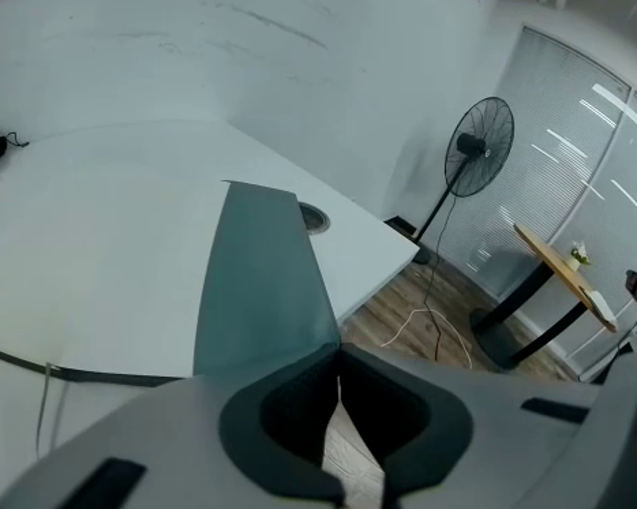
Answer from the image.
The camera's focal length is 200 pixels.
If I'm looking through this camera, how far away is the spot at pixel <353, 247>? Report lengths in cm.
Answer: The camera sees the spot at pixel <353, 247> at a depth of 21.3 cm.
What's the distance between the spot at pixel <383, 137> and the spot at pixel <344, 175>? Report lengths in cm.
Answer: The vector from the spot at pixel <383, 137> to the spot at pixel <344, 175> has a length of 33.9 cm.
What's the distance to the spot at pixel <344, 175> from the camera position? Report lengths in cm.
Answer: Looking through the camera, the spot at pixel <344, 175> is about 105.3 cm away.
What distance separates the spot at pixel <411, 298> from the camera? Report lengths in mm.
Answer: The camera is separated from the spot at pixel <411, 298> by 1344 mm.
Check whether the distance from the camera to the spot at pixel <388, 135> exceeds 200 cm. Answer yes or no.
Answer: no
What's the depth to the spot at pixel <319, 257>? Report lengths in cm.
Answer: Looking through the camera, the spot at pixel <319, 257> is about 18.6 cm away.
